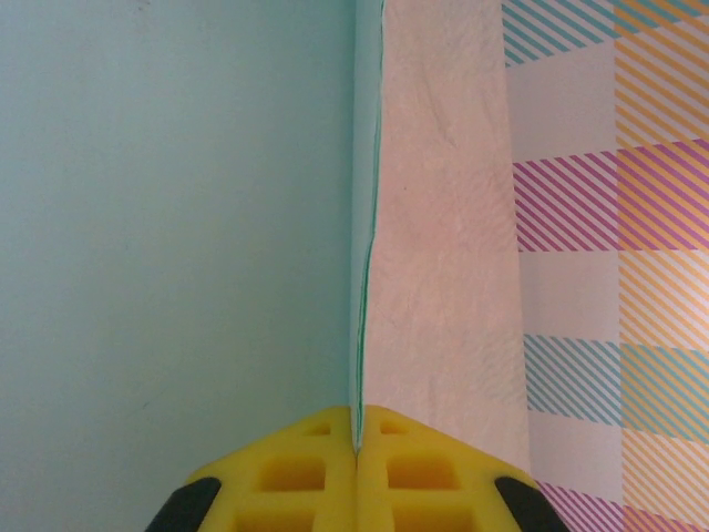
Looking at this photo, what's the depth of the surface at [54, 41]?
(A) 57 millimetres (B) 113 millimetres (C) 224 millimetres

B

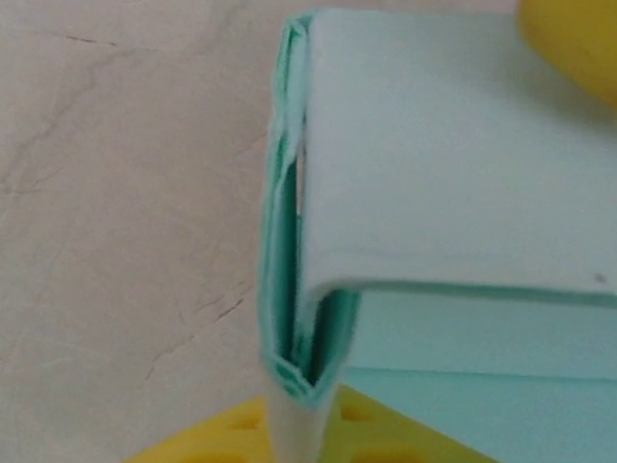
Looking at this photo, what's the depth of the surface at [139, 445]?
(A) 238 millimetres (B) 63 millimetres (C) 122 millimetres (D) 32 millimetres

C

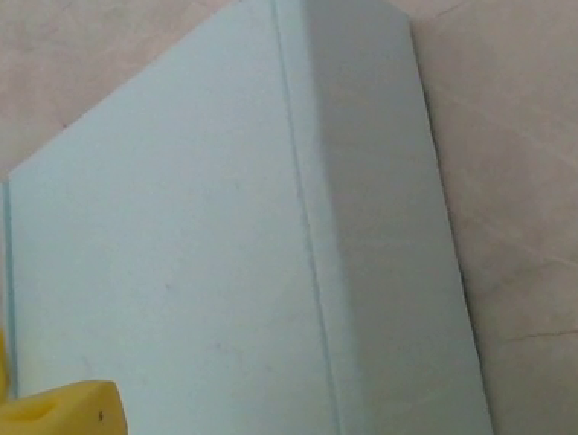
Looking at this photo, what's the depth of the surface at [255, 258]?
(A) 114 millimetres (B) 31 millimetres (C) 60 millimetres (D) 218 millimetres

A

